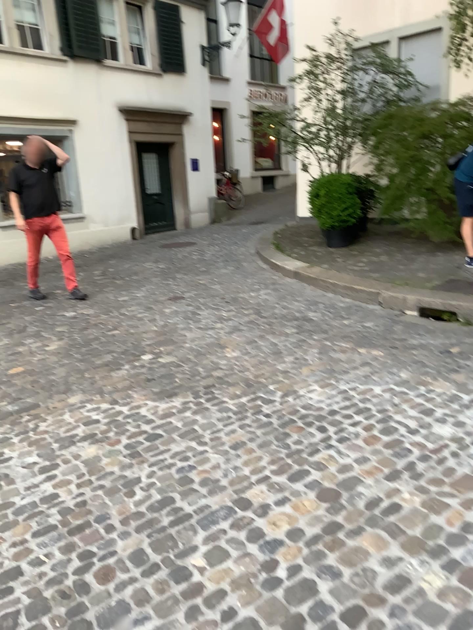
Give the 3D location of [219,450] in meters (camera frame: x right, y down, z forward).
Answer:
(-0.10, 0.72, 2.76)

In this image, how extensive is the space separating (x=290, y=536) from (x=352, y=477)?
484mm

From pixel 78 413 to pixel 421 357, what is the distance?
2381mm

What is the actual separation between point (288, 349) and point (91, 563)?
239 centimetres

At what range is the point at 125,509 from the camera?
2340 millimetres

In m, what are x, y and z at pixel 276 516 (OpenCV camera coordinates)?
(0.16, 0.86, 2.21)

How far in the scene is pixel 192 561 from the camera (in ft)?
6.57

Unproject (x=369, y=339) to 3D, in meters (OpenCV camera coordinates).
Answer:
(1.06, 0.21, 4.22)

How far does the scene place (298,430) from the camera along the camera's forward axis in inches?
114

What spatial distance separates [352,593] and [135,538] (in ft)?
2.89

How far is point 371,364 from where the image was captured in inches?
146

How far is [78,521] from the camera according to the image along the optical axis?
2.28 meters

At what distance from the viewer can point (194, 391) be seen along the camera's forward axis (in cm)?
348

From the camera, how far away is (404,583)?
183cm

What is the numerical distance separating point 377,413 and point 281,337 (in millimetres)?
1526

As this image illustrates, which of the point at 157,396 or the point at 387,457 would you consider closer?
the point at 387,457

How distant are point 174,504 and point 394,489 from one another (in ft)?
3.20

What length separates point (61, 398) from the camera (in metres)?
3.50

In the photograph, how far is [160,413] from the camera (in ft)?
10.5
